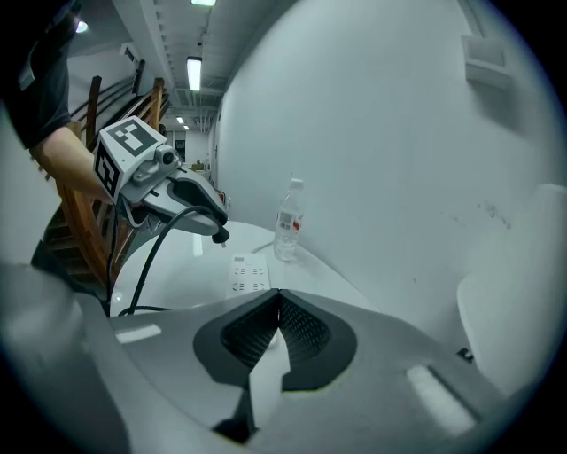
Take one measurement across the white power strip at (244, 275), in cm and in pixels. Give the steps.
Real size ≈ 9.0 cm
Opposite edges: (229, 275), (268, 275)
Size in the image = 268 - 229 = 39 px
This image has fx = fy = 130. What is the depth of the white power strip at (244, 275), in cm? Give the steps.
Distance = focal length * real size / size in the image = 130 * 9.0 / 39 = 30.0 cm
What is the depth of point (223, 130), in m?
1.863
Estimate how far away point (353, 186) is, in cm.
31.3
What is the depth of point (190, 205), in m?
0.151
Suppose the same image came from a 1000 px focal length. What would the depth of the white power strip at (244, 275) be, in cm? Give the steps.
Distance = focal length * real size / size in the image = 1000 * 9.0 / 39 = 230.8 cm
